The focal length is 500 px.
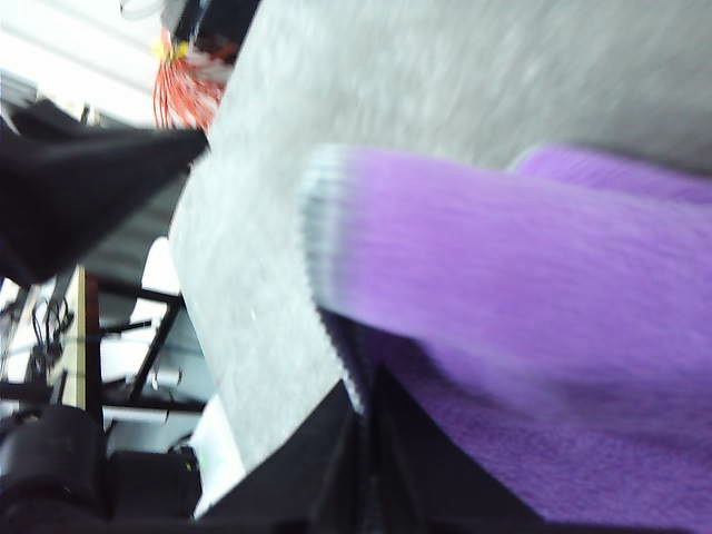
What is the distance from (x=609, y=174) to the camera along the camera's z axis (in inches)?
6.36

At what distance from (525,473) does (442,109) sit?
19.0 cm

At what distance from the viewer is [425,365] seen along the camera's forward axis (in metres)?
0.142

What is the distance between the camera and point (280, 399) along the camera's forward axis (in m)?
0.324

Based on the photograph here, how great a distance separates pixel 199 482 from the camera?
1.285 feet

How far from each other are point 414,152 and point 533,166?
0.356 ft

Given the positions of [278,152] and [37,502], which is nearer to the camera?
[37,502]

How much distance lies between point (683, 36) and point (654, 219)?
7.8 centimetres

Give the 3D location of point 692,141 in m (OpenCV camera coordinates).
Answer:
(0.105, -0.040, 0.162)

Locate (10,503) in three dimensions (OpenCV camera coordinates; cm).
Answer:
(-20.6, 13.8, 29.0)

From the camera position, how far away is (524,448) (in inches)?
5.77

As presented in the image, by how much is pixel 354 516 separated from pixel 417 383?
0.158 ft

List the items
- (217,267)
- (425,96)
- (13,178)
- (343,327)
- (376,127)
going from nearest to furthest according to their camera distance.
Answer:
(343,327) < (13,178) < (425,96) < (376,127) < (217,267)

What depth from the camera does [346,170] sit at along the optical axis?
15.2 cm

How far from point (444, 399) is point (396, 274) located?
0.132 feet

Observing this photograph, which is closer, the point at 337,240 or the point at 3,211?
the point at 337,240

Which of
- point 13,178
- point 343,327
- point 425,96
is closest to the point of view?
point 343,327

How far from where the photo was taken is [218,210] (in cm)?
51.6

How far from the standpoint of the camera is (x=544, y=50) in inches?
8.82

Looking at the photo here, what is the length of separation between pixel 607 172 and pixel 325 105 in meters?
0.264

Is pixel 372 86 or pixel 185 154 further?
pixel 372 86

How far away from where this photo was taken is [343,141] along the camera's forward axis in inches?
13.68

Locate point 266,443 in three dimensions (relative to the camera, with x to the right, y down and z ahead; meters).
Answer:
(-0.064, 0.114, 0.324)
